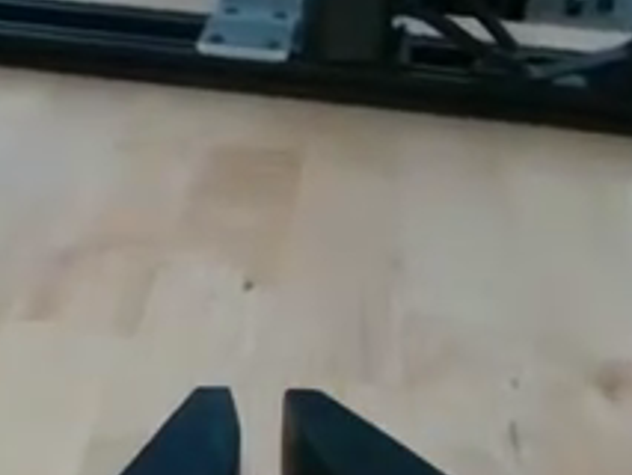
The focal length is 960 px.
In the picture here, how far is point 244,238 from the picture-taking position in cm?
39.1

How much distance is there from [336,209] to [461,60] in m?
0.171

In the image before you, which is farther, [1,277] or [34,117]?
[34,117]

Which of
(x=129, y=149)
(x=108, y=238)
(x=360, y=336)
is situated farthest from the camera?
(x=129, y=149)

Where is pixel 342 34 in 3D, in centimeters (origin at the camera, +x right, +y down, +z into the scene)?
(1.2, -10.8, 52.0)

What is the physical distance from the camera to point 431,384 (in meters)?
0.325

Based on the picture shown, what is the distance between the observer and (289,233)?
39.9cm

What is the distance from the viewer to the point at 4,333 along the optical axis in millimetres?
317

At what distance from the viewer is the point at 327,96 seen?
0.519 metres

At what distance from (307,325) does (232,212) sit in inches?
3.28

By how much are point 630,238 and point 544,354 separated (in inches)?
4.06

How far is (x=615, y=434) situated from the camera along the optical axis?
1.032 ft

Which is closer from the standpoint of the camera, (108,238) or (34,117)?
(108,238)

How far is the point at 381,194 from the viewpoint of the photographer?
0.437 m

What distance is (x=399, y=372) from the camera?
32.7 cm

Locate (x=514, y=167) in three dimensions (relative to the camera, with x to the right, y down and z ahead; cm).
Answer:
(9.1, -3.3, 47.5)

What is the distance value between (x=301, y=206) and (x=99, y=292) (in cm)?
10.7

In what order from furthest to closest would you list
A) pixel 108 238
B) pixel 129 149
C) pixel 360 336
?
pixel 129 149
pixel 108 238
pixel 360 336

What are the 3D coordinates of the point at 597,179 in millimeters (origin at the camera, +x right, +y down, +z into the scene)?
(128, -27, 472)

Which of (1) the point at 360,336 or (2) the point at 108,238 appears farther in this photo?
(2) the point at 108,238

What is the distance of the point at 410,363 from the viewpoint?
333 millimetres
